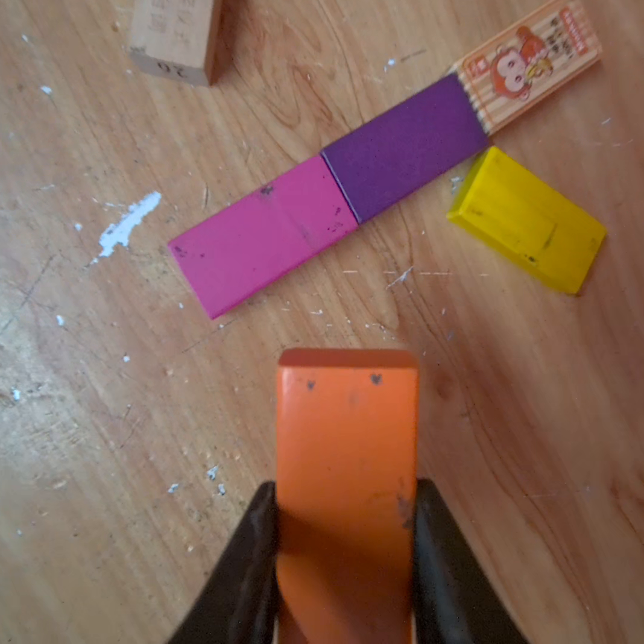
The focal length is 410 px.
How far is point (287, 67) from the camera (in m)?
0.16
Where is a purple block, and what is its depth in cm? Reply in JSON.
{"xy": [403, 156], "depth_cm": 15.2}
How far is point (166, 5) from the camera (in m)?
0.14
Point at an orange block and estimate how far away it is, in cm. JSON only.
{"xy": [346, 421], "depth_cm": 8.0}
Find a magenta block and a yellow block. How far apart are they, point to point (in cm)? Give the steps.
Magenta block: at (263, 237), depth ≈ 14.2 cm
Yellow block: at (529, 221), depth ≈ 16.2 cm
Difference in the image plane ≈ 10.3 cm
Depth difference = 16.2 - 14.2 = 2.0 cm
Straight-line distance = √(difference in the image plane² + depth difference²) = √(10.3² + 2.0²) = 10.5 cm
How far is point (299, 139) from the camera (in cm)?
15.9
